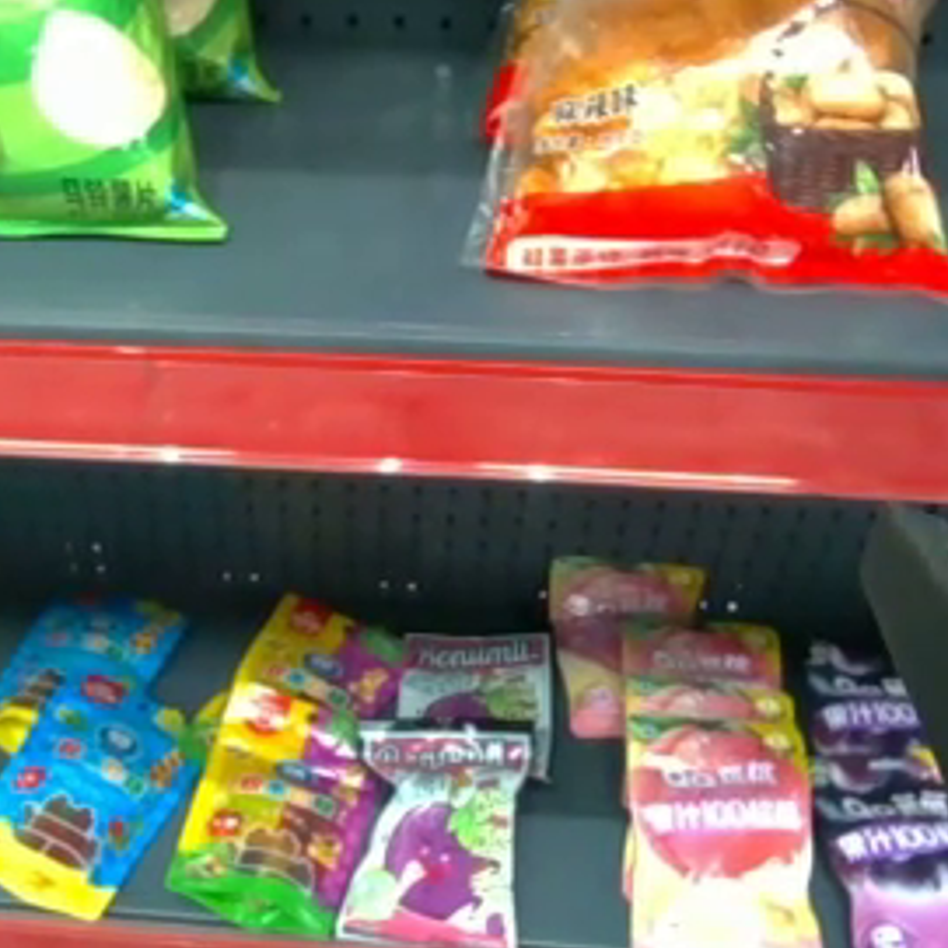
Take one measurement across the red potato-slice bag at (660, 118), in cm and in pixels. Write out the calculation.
Actual size ≈ 15.1 cm
Edges: (498, 118), (921, 118)
Apparent size = 921 − 498 = 423 px
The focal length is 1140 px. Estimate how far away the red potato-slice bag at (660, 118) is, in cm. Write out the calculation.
Depth = focal length × actual size ÷ apparent size = 1140 × 15.1 ÷ 423 = 40.7 cm
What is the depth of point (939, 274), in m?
0.418
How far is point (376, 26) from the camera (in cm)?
59.5
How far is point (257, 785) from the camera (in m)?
0.729
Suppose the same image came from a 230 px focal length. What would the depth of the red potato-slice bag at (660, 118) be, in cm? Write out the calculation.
Depth = focal length × actual size ÷ apparent size = 230 × 15.1 ÷ 423 = 8.2 cm
